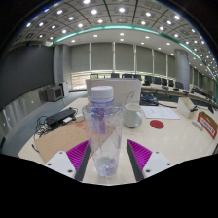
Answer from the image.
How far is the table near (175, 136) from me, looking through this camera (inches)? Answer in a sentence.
In camera coordinates, the table near (175, 136) has a depth of 12 in.
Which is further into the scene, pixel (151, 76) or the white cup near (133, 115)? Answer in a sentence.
Of pixel (151, 76) and the white cup near (133, 115), the one farther from the camera is pixel (151, 76).
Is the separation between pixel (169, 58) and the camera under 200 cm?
No
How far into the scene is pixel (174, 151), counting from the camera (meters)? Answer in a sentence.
Pixel (174, 151) appears at a camera distance of 0.23 m.
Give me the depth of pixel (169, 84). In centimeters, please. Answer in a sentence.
The distance from the camera to pixel (169, 84) is 491 cm.
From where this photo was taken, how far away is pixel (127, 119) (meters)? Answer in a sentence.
From where the picture was taken, pixel (127, 119) is about 0.39 m away.
